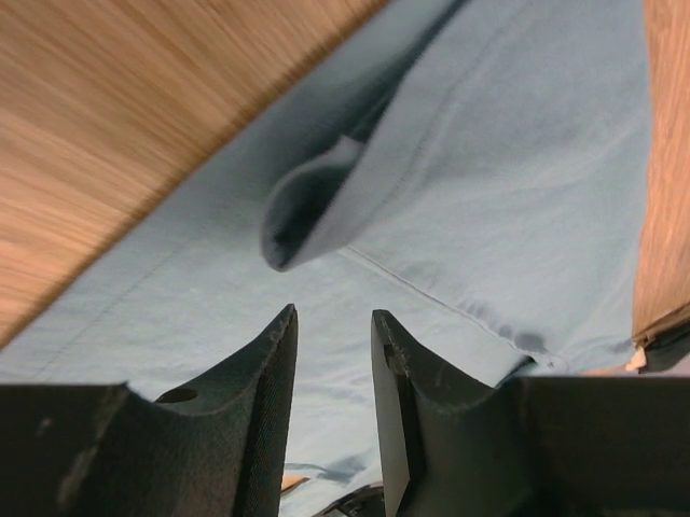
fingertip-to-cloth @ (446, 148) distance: 6.8 centimeters
